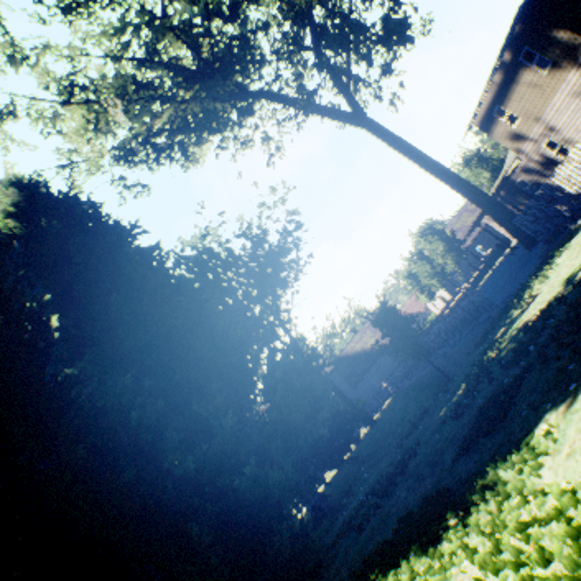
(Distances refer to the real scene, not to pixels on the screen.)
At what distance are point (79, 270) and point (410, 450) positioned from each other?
70.9 ft

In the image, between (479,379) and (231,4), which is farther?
(231,4)

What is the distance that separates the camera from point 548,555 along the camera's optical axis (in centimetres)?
326

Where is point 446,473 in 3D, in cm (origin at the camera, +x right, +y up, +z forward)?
(216, -246, 736)

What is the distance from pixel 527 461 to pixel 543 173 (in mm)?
31805

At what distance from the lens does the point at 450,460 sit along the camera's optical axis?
774 centimetres

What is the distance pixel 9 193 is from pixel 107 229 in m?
5.26

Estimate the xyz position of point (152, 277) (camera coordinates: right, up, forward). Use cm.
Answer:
(-686, 78, 2684)

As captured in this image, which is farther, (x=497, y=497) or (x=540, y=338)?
(x=540, y=338)

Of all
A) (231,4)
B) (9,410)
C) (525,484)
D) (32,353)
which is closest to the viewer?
(525,484)

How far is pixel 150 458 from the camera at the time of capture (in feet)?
45.5

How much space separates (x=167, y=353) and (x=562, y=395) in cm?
2267

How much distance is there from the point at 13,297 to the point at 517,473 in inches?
508

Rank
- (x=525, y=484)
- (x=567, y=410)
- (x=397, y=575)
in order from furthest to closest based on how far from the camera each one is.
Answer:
(x=397, y=575) → (x=567, y=410) → (x=525, y=484)

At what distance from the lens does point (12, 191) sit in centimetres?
2841

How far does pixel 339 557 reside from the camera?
10704 mm

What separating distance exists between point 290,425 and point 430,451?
17.2m

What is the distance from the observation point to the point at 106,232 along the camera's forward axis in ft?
99.2

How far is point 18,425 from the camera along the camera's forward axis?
12.0 meters

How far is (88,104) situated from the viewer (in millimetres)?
25381

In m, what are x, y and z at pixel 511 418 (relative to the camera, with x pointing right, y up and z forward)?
(2.62, -1.49, 6.27)

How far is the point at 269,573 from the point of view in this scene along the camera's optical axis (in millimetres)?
11813
